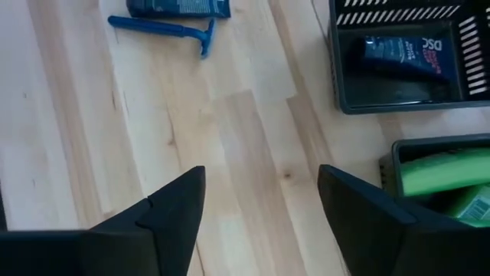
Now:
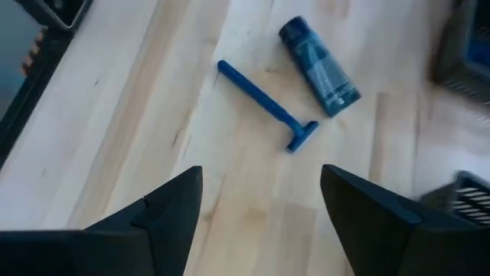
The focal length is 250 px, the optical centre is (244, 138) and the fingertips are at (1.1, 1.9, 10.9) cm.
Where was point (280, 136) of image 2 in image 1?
[193, 48]
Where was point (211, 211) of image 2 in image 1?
[171, 137]
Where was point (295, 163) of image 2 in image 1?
[215, 63]
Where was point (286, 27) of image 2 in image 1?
out of view
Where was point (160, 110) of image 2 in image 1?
[89, 87]
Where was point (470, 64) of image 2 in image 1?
out of view
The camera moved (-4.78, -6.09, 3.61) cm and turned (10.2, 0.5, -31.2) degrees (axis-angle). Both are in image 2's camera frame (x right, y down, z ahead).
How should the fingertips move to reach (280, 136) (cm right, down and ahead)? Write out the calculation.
Same point in image 1: (193, 48)
Lens distortion: small
With the camera's turn undone = (193, 48) rotated by (-10.2, -0.5, 31.2) degrees = (233, 81)
Parallax in y = 81 - 136 = -55 px
Pixels from centre = 81 - 138 = -57 px
Depth = (focal length * move down - pixels from centre * move ahead) / parallax = (250 * (-6.09) - (-57) * 3.61) / (-55) = (-1522.5 - (-205.77)) / (-55) = -1316.73 / (-55) = 23.9 cm
Right of the camera = (x - centre x) * depth / focal length = (280 - 244) * 23.9 / 250 = 3.4 cm
Down from the camera = (y - centre y) * depth / focal length = (136 - 138) * 23.9 / 250 = -0.2 cm
Offset = (right, down, depth) - fingertips = (3.4, -0.2, 23.9) - (1.1, 1.9, 10.9) = (2.3, -2.1, 13.0) cm
Would closing now pinch that exact spot? no
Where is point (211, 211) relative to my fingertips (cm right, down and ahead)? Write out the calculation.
Same point in image 1: (171, 137)
Lens distortion: small
With the camera's turn undone = (171, 137) rotated by (-10.2, -0.5, 31.2) degrees = (168, 141)
Parallax in y = 141 - 211 = -70 px
Pixels from centre = 141 - 138 = 3 px
Depth = (focal length * move down - pixels from centre * move ahead) / parallax = (250 * (-6.09) - 3 * 3.61) / (-70) = (-1522.5 - 10.83) / (-70) = -1533.33 / (-70) = 21.9 cm
Right of the camera = (x - centre x) * depth / focal length = (211 - 244) * 21.9 / 250 = -2.9 cm
Down from the camera = (y - centre y) * depth / focal length = (211 - 138) * 21.9 / 250 = 6.4 cm
Offset = (right, down, depth) - fingertips = (-2.9, 6.4, 21.9) - (1.1, 1.9, 10.9) = (-4.0, 4.5, 11.0) cm
Would closing now pinch that exact spot? no
